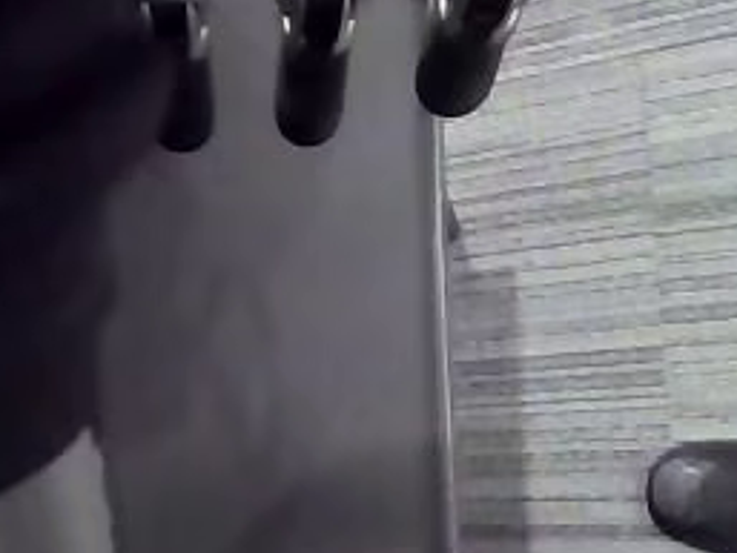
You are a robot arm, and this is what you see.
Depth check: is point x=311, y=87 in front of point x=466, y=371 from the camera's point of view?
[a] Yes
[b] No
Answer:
a
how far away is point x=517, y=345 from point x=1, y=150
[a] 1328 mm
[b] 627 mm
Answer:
b
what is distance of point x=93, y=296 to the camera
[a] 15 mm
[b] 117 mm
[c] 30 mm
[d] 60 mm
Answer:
d
